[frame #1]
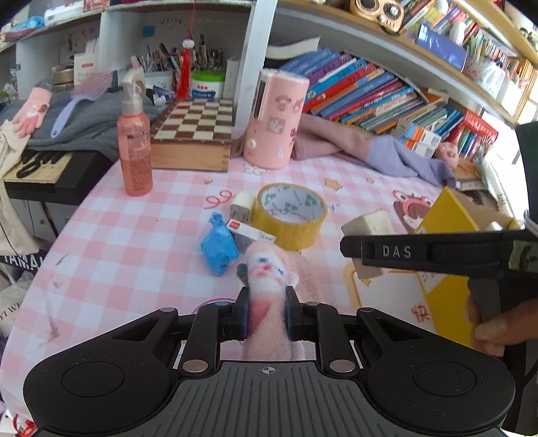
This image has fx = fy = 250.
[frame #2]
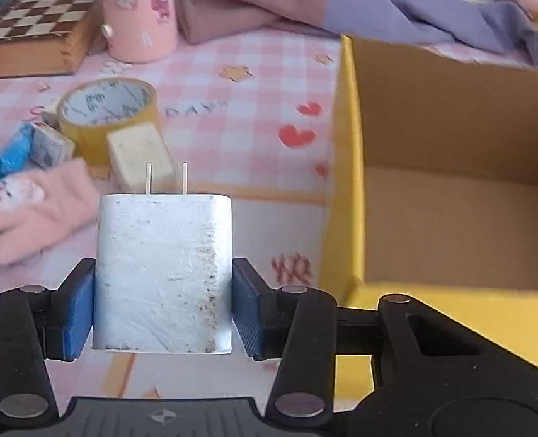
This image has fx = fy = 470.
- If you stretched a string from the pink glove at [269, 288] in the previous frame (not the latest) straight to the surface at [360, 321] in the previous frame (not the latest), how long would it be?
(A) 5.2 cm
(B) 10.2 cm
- A
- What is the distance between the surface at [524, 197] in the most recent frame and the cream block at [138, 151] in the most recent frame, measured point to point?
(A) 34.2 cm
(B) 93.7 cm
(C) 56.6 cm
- A
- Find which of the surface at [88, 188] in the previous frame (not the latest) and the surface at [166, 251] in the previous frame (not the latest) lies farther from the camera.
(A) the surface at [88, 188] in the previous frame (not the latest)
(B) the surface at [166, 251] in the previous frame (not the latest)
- A
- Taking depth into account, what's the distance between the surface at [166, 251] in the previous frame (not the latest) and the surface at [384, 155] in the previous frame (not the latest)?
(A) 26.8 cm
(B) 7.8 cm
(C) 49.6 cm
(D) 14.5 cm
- C
